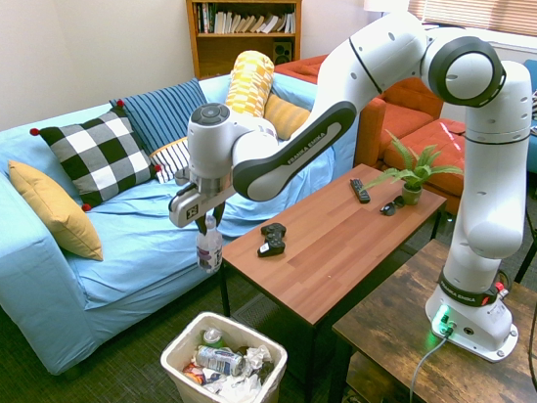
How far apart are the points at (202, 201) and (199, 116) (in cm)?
20.5
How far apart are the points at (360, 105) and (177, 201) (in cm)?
40.8
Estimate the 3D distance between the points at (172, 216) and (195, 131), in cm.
21.1
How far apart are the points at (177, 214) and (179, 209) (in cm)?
1.6
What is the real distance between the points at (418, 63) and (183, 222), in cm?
55.4
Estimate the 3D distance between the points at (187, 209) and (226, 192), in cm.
11.1
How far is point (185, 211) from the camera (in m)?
0.813
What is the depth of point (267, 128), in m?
0.768
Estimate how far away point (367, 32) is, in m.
0.642
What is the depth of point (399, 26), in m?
0.621
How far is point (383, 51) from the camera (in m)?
0.630
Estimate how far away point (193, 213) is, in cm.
84.1
